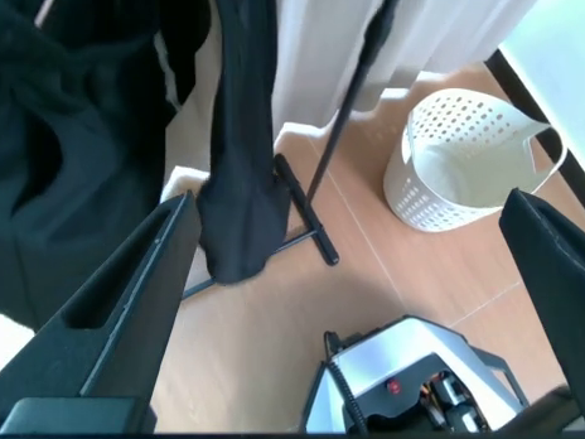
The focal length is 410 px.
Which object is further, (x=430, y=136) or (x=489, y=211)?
(x=430, y=136)

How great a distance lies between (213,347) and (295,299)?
0.279m

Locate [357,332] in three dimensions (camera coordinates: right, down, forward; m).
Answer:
(0.203, 0.353, 1.256)

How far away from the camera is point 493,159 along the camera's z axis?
130.7 centimetres

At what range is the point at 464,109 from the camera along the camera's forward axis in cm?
125.1

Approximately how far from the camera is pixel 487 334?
4.231ft

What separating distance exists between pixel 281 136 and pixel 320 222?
335mm

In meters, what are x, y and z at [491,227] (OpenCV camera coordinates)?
(0.721, 0.030, 1.425)

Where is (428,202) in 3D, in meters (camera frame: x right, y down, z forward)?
(0.381, -0.048, 1.120)

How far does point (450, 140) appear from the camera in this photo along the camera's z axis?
4.617ft

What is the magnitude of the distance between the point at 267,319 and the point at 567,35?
1382 millimetres

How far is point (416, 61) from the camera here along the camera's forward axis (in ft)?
3.804

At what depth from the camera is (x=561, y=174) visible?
1.528 metres

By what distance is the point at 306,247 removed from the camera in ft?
4.368

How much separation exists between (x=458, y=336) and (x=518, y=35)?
1.182 metres

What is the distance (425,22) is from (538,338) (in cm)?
107.1

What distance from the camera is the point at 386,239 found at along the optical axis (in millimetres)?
1366

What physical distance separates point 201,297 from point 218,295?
5.2cm

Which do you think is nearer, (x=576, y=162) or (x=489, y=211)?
(x=489, y=211)

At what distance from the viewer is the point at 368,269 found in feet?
4.344
